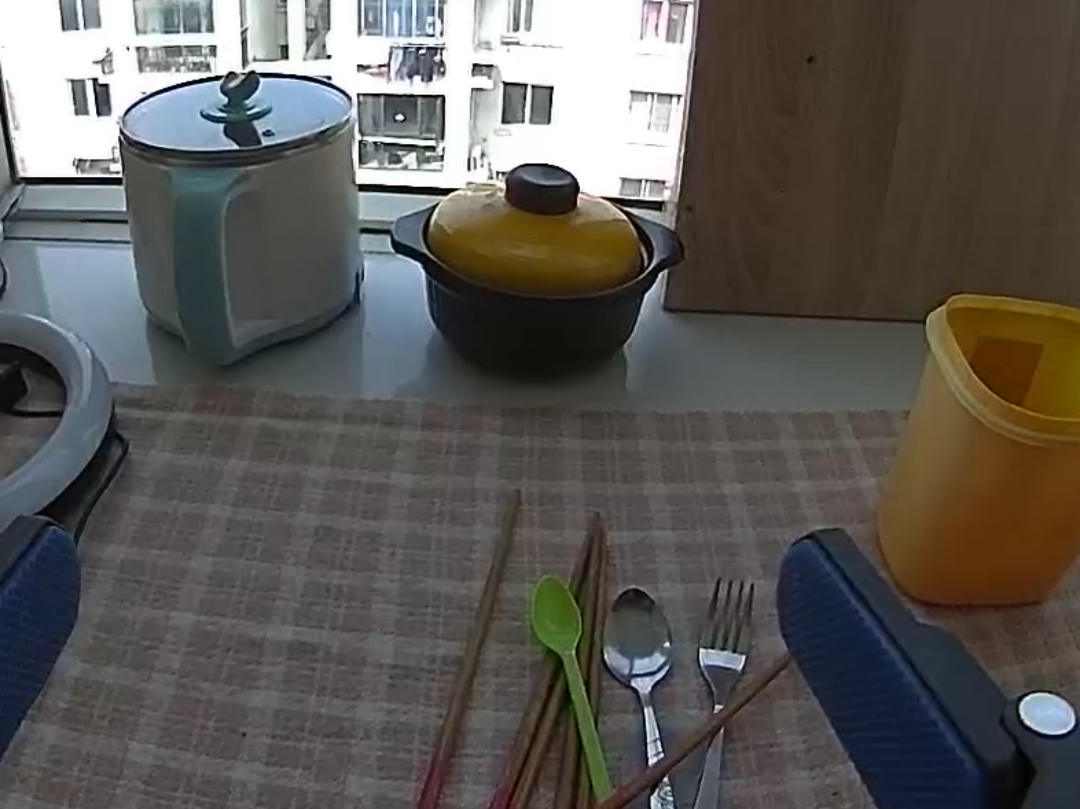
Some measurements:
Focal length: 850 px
[request] In the real world, how wide is the white pot near (x=237, y=168)?
[reply] about 157 millimeters
[request] Which is further off, the white pot near (x=237, y=168) or the metal spoon near (x=640, y=646)?
[reply] the white pot
[request] Camera distance of the yellow container?
[reply] about 303 millimeters
[request] What's the z-distance of the metal fork from the camera?
[reply] about 397 millimeters
